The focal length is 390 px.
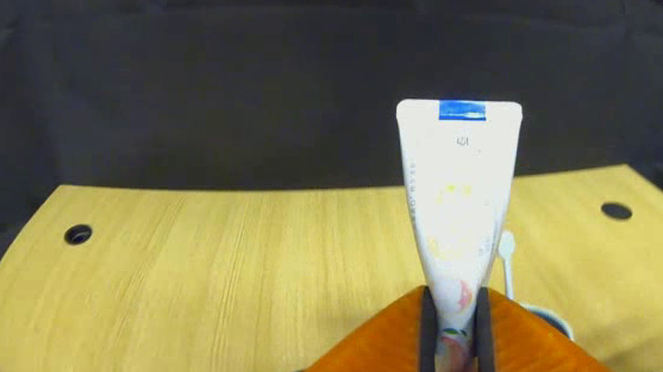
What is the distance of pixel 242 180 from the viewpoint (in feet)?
2.102

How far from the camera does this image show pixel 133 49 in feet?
1.559

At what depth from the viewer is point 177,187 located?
660 mm

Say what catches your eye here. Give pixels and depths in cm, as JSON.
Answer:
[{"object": "table", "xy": [227, 285], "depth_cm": 48.3}, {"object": "toothpaste", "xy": [457, 202], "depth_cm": 11.1}]

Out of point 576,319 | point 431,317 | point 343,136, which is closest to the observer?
point 431,317

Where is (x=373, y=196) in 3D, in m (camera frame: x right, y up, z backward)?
(0.072, -0.021, -0.655)

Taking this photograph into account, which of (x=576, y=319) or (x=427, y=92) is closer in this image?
(x=576, y=319)

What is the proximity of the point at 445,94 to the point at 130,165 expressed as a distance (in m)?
0.569

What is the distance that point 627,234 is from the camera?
0.484 m

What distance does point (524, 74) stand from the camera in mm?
478

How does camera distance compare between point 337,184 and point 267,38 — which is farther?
point 337,184

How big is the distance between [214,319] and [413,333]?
0.391 metres

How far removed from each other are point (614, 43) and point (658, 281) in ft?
1.444

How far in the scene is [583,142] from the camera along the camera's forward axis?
0.568m

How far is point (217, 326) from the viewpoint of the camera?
42.1cm

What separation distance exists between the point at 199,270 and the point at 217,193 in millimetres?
199

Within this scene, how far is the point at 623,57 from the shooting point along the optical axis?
0.438 m

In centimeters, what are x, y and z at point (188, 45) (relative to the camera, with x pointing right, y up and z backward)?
(-21.4, 20.4, -47.2)
